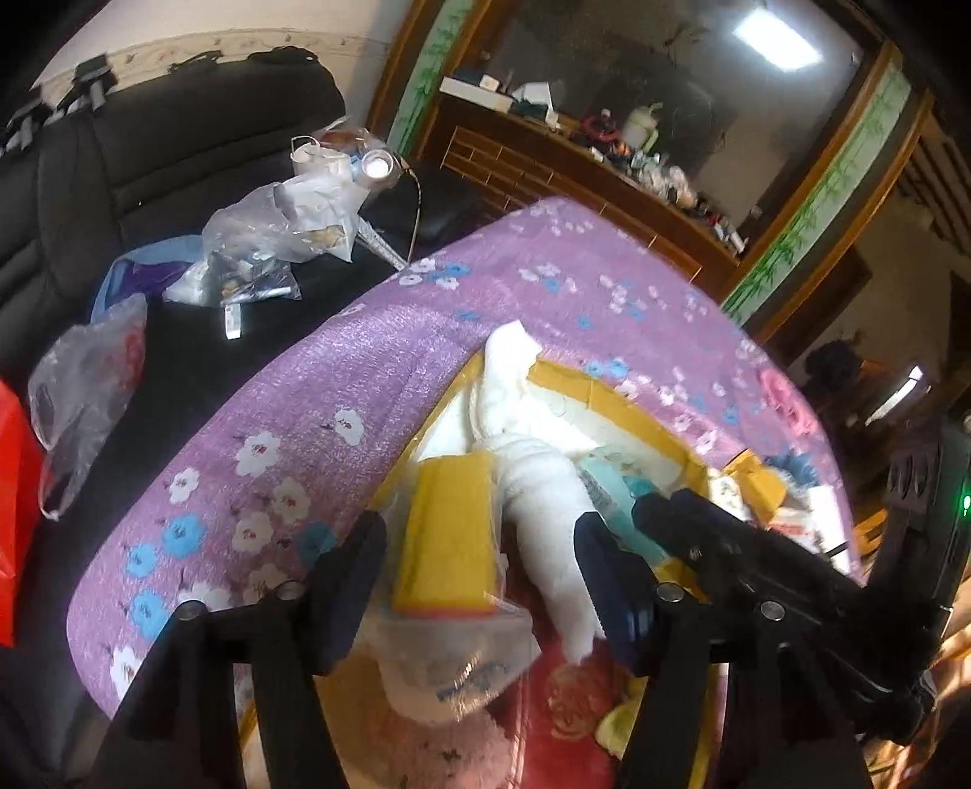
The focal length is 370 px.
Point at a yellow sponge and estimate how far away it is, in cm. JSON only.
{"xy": [449, 535], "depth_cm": 11.7}
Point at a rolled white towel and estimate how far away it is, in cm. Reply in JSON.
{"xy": [534, 468], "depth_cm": 16.2}
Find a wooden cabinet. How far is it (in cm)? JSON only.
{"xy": [547, 152], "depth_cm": 91.1}
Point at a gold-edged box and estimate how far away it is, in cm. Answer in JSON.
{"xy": [608, 394], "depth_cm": 22.5}
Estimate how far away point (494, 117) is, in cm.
89.1
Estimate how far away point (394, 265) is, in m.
0.84
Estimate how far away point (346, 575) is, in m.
0.08
